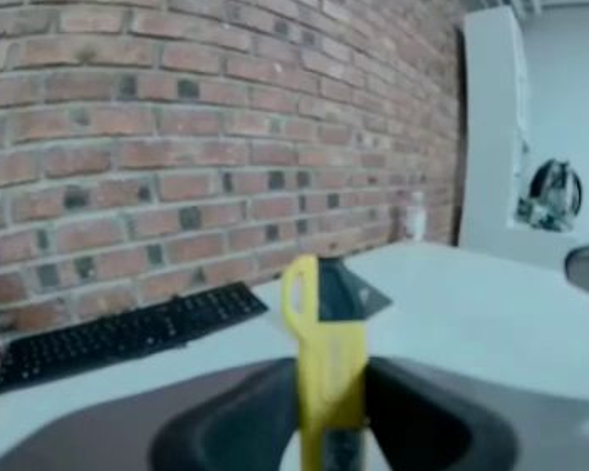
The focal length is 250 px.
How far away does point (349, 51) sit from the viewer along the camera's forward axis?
1.956 feet

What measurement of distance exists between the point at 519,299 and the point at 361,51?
0.763 m

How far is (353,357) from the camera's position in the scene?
9.6cm

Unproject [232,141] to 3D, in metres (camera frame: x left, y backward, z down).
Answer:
(0.123, -0.475, -0.182)

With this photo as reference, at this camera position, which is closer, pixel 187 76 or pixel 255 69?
pixel 187 76

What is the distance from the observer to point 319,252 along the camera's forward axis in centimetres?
66.6

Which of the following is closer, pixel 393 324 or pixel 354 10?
pixel 393 324

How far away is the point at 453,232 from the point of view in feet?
4.203

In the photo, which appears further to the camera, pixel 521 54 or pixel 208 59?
pixel 521 54

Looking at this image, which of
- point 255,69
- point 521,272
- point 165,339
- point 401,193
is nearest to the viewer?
point 165,339

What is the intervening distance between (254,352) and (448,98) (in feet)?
4.366

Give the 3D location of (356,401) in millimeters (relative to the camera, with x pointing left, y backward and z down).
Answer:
(-24, -92, 69)

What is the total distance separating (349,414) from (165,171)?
17.59 inches

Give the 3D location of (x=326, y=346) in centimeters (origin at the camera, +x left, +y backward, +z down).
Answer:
(-1.2, -9.8, 4.5)

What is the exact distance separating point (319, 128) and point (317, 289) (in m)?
0.567

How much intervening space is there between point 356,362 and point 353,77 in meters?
0.733

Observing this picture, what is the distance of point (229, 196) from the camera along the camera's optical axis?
1.621 feet

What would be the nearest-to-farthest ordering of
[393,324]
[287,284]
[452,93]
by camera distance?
1. [287,284]
2. [393,324]
3. [452,93]

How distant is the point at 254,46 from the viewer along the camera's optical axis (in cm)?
45.0

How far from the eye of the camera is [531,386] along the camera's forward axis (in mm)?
207

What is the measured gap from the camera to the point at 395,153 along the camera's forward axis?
80.0 cm

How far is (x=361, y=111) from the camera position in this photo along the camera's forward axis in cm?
66.7

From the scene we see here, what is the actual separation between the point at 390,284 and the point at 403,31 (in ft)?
2.938
